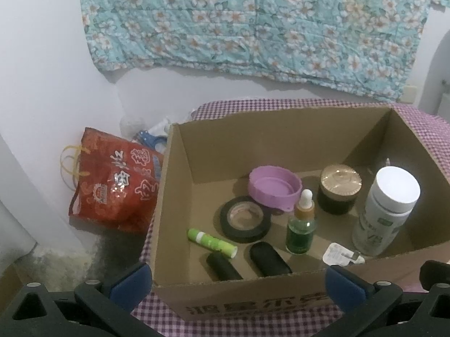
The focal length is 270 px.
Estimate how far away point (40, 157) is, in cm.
60.7
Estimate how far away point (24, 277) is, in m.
0.831
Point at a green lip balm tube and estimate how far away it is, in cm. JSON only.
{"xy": [211, 241], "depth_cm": 32.5}
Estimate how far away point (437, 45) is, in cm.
66.6
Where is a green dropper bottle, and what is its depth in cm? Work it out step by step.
Position in the image: (301, 228)
Endpoints: (289, 218), (315, 225)
Apparent span = √((315 - 289)² + (225 - 218)²) = 27 px
Real span ≈ 3.0 cm
Distance from the camera = focal length · real span / apparent span = 270 · 3.0 / 27 = 30.0 cm
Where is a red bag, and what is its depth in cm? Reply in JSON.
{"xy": [115, 181], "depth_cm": 70.6}
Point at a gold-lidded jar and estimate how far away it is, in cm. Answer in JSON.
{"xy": [340, 188], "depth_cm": 32.9}
